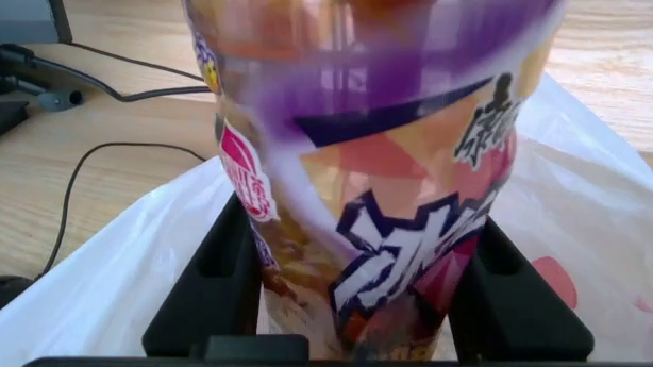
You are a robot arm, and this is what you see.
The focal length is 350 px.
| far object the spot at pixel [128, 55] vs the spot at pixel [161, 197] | the spot at pixel [128, 55] |
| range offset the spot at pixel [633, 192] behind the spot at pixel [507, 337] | 165 mm |
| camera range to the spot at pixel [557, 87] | 267 mm |
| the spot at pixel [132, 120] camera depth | 335 mm |
